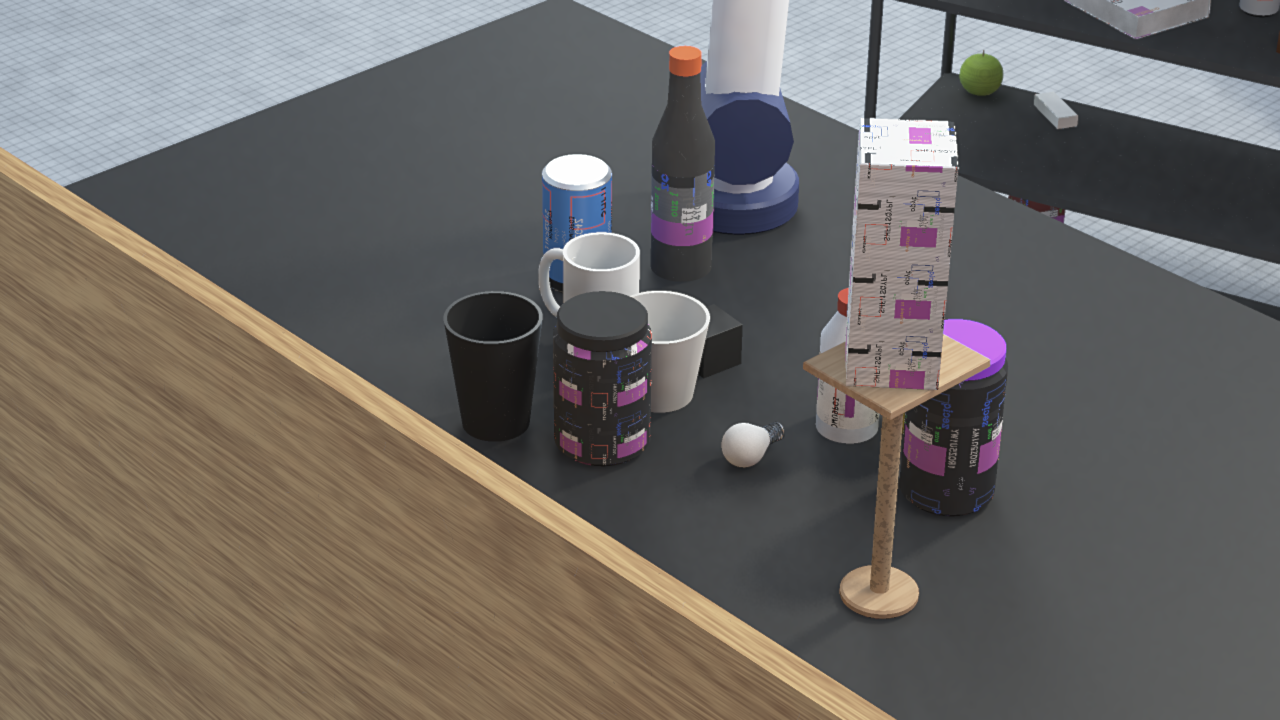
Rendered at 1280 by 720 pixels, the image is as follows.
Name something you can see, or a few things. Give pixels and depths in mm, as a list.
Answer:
- box (900, 252): 1761 mm
- cup (494, 361): 2100 mm

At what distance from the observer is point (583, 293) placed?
211.4cm

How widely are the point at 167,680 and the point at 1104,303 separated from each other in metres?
0.994

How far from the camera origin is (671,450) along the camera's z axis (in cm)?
214.9

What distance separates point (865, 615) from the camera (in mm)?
1955

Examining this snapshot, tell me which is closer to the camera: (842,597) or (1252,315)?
(842,597)

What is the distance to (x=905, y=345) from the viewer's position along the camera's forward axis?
180.3 centimetres

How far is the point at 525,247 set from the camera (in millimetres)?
2442

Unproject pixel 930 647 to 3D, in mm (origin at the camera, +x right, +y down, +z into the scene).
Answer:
(228, 226, 1926)

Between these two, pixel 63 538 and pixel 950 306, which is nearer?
pixel 63 538

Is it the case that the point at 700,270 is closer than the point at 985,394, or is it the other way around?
the point at 985,394

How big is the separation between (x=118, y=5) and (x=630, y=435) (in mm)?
2798

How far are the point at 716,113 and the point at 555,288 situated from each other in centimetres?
23.4

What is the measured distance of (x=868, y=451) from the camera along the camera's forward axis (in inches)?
84.67

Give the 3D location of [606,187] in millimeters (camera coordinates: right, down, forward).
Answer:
(-32, -163, 2315)

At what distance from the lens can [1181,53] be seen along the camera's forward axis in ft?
10.761

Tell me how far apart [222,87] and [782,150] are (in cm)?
213.0

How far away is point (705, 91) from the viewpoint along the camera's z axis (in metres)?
2.441
